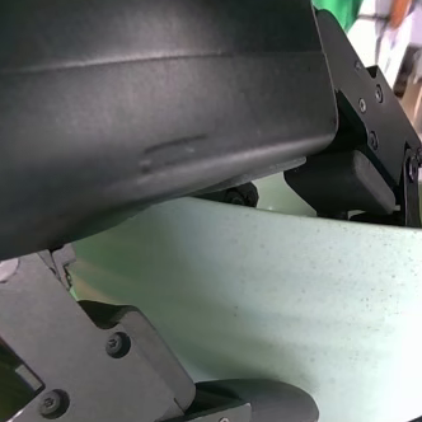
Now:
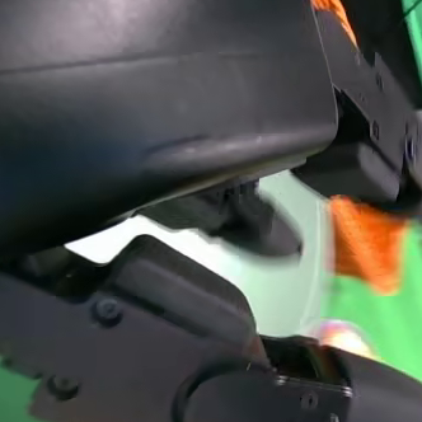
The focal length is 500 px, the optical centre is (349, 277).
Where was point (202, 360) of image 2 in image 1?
on the gripper
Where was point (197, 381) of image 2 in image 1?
on the gripper
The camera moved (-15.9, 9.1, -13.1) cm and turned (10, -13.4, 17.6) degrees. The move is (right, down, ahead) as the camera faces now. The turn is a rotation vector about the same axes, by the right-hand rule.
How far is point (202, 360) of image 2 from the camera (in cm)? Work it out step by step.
Same point in image 1: it moves with the camera, so can't triangulate
Depth by eye ~ 9.3 cm
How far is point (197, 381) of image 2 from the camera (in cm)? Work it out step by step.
Same point in image 1: it moves with the camera, so can't triangulate
Depth by eye ~ 9.3 cm
